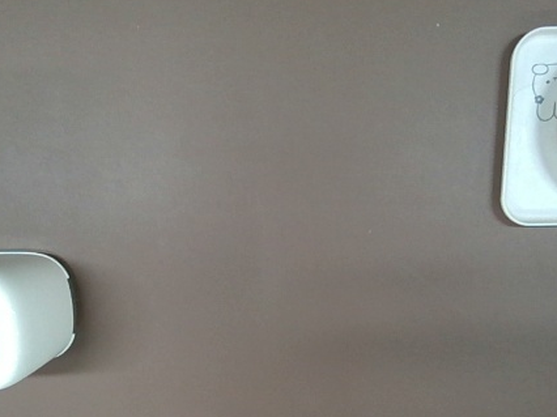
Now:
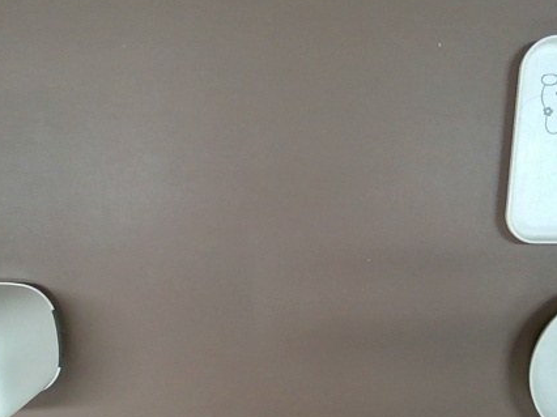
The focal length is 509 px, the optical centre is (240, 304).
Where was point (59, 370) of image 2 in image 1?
[74, 336]
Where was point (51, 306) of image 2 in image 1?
[67, 275]
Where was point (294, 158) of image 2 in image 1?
[300, 140]
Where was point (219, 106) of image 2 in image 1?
[229, 89]
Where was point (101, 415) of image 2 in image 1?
[111, 382]
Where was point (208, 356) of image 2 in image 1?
[215, 327]
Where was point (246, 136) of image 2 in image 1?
[254, 118]
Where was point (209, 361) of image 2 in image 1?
[216, 332]
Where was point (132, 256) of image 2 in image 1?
[145, 231]
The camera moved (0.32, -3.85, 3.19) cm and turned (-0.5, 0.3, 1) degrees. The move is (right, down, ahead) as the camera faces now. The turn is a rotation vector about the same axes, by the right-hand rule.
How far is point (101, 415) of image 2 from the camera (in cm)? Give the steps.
Match in image 1: (111, 382)
Lens distortion: small
Without the rotation = (111, 382) rotated by (0.5, -0.3, -1) degrees = (110, 380)
Parallax in y = 380 − 415 = -35 px
Pixels from centre = 380 − 304 = 76 px
Depth = (focal length × move down − pixels from centre × move ahead) / parallax = (509 × (-3.85) − 76 × 3.19) / (-35) = (-1959.65 − 242.44) / (-35) = -2202.09 / (-35) = 62.9 cm
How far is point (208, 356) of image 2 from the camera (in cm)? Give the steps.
Match in image 1: (215, 327)
Lens distortion: small
Without the rotation = (215, 327) rotated by (0.5, -0.3, -1) degrees = (213, 323)
Parallax in y = 323 − 356 = -33 px
Pixels from centre = 323 − 304 = 19 px
Depth = (focal length × move down − pixels from centre × move ahead) / parallax = (509 × (-3.85) − 19 × 3.19) / (-33) = (-1959.65 − 60.61) / (-33) = -2020.26 / (-33) = 61.2 cm
